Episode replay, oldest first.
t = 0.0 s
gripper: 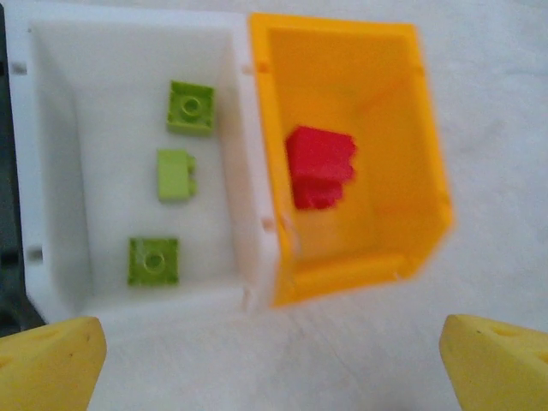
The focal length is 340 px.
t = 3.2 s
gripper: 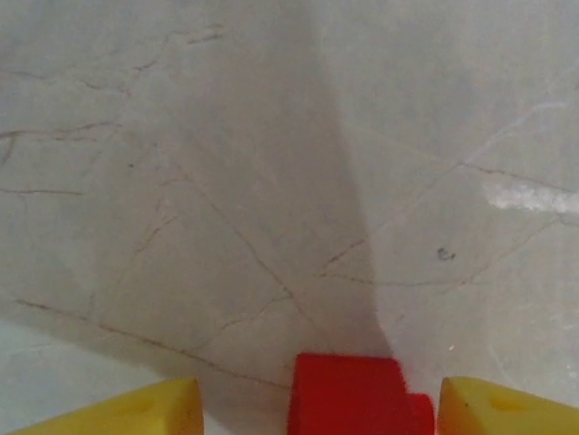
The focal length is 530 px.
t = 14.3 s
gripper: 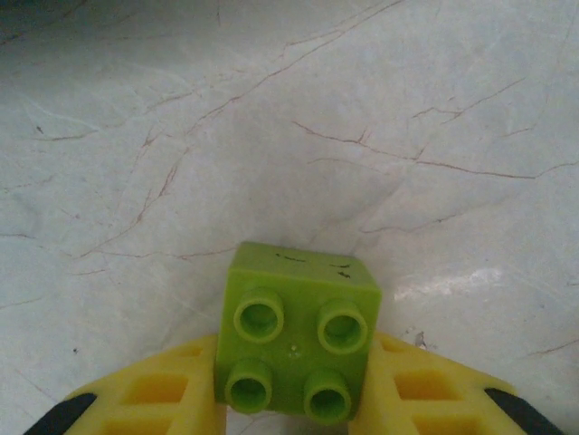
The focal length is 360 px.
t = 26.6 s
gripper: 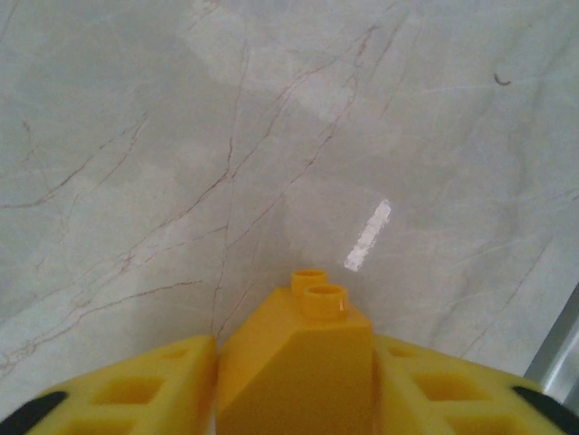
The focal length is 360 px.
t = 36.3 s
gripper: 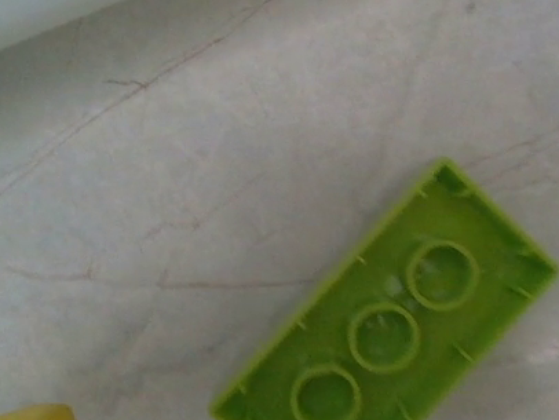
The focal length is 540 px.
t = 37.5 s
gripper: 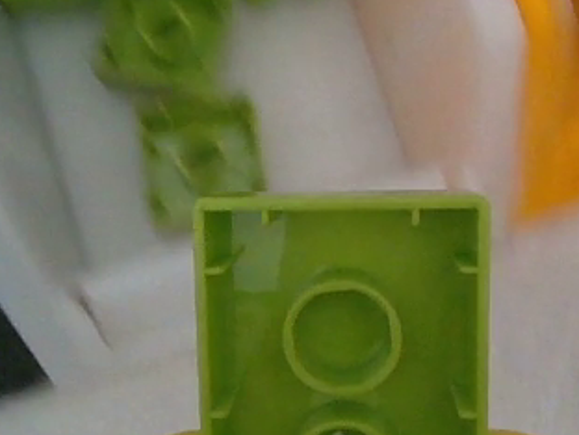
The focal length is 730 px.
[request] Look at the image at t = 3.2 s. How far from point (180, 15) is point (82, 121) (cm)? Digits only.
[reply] 2.1
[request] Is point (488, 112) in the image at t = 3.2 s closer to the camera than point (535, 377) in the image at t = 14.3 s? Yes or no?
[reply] Yes.
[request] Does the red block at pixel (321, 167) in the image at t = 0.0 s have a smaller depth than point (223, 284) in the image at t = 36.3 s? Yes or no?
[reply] No.
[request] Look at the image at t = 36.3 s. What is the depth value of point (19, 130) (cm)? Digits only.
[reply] 10.9
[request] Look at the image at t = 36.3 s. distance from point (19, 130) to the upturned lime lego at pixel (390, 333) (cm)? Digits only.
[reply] 8.2
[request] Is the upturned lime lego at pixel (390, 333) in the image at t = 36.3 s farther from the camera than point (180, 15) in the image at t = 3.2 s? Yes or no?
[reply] Yes.
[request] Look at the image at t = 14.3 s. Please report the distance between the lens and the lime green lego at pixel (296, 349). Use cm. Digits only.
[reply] 7.2
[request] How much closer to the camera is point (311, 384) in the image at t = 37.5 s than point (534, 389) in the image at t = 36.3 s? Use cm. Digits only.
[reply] 2.7
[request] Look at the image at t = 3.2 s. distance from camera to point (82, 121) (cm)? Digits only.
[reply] 7.8
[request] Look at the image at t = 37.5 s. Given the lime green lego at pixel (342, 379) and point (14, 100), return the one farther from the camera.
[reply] point (14, 100)
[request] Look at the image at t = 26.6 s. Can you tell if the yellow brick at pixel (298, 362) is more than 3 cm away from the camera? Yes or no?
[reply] Yes.
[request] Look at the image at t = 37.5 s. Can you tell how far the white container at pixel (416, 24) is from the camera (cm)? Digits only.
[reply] 17.5
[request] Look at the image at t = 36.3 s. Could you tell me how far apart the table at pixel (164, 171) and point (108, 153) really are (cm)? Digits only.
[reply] 1.1
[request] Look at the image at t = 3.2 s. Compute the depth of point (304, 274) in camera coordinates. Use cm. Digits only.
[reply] 8.9
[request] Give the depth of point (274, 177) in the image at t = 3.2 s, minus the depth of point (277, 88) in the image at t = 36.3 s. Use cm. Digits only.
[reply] -2.6
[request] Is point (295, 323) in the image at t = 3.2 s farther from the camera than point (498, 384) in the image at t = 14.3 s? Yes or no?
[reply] Yes.
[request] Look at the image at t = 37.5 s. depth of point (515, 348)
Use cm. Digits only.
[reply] 22.0
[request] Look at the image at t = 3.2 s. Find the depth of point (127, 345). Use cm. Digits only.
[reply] 9.4
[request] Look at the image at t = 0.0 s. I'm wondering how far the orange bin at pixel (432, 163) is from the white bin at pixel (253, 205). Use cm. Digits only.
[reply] 12.4
